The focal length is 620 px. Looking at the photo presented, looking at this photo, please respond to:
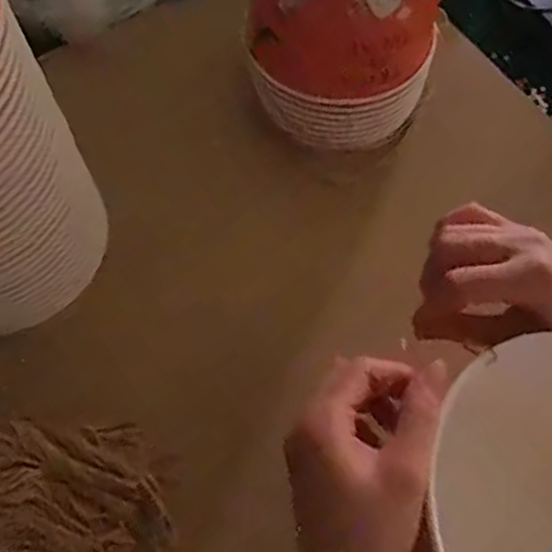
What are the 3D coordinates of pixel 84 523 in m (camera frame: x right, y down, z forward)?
(-0.119, 0.154, 0.404)

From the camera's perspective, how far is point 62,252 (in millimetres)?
464

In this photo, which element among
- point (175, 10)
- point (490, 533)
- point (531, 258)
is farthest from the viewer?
point (175, 10)

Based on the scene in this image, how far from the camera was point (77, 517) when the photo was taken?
403 millimetres

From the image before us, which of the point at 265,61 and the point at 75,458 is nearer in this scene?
the point at 75,458

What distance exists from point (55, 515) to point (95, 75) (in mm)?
375

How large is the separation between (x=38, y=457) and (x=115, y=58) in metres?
0.36

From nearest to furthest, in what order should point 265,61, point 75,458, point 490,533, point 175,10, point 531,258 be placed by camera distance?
point 531,258
point 75,458
point 490,533
point 265,61
point 175,10

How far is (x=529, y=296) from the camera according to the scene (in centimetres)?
32.3

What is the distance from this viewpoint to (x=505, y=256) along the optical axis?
0.33 m

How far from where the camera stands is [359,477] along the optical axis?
288 mm

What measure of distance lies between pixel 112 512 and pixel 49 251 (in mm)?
184

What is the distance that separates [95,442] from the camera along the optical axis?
1.375 ft

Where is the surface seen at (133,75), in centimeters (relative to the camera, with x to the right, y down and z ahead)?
(-13.3, -18.9, 57.5)

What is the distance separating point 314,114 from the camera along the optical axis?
1.731 ft

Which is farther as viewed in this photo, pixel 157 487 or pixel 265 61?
pixel 265 61

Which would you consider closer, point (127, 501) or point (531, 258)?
point (531, 258)

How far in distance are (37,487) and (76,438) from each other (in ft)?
0.12

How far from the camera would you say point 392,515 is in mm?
281

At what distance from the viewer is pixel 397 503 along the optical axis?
0.28m

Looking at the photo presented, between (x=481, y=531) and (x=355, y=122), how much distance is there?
1.086ft

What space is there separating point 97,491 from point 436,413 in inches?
9.05

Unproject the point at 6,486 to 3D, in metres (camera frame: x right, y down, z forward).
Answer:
(-0.164, 0.127, 0.392)
